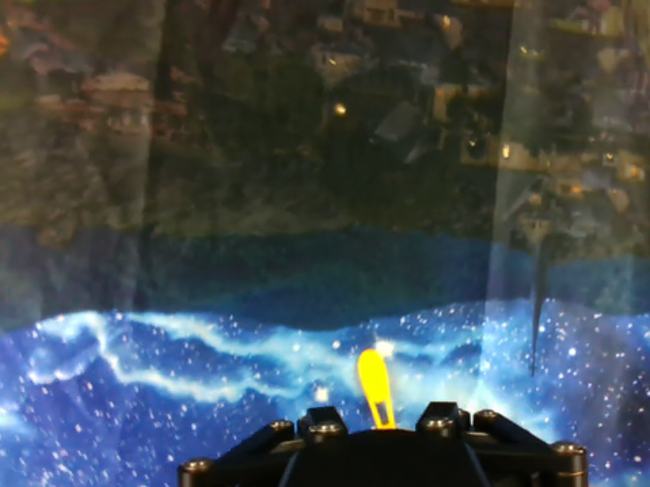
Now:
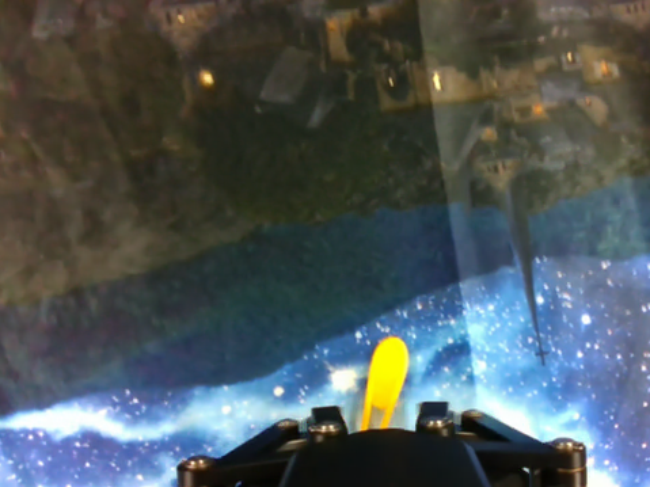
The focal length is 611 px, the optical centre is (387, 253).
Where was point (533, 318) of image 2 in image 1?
[534, 340]
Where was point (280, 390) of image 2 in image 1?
[337, 344]
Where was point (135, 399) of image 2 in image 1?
[235, 323]
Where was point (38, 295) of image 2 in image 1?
[185, 233]
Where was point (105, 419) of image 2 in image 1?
[210, 333]
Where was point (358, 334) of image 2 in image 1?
[403, 319]
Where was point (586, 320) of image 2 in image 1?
[572, 352]
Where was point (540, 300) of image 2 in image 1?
[542, 329]
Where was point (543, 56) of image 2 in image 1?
[590, 151]
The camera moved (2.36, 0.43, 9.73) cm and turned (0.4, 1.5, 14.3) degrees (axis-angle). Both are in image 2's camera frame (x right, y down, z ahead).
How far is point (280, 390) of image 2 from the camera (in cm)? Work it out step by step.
In image 1: (337, 344)
Lens distortion: small
Without the rotation = (337, 344) rotated by (-0.4, -1.5, -14.3) degrees = (346, 360)
Parallax in x = 346 - 280 = 66 px
Pixels from centre = 346 - 387 = -41 px
Depth = (focal length × move right - pixels from centre × move ahead) / parallax = (611 × 2.36 - (-41) × 9.73) / 66 = (1441.96 - (-398.93)) / 66 = 1840.89 / 66 = 27.9 cm
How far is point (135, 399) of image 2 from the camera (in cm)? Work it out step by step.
In image 1: (235, 323)
Lens distortion: small
Without the rotation = (235, 323) rotated by (-0.4, -1.5, -14.3) degrees = (241, 365)
Parallax in x = 241 - 135 = 106 px
Pixels from centre = 241 - 387 = -146 px
Depth = (focal length × move right - pixels from centre × move ahead) / parallax = (611 × 2.36 - (-146) × 9.73) / 106 = (1441.96 - (-1420.58)) / 106 = 2862.54 / 106 = 27.0 cm
